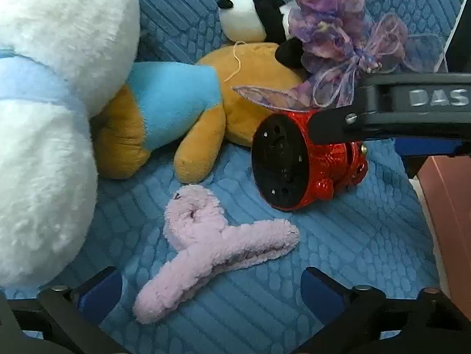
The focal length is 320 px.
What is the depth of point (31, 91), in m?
0.121
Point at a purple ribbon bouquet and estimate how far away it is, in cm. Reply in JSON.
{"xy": [332, 23], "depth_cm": 21.0}
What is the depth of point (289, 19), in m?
0.224
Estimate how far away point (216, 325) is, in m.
0.183
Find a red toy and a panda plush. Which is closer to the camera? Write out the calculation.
Red toy: at (298, 165), depth ≈ 21.9 cm
Panda plush: at (257, 14), depth ≈ 25.5 cm
Comparison: 21.9 < 25.5
Answer: red toy
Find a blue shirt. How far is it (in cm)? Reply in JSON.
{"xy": [173, 107], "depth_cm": 22.3}
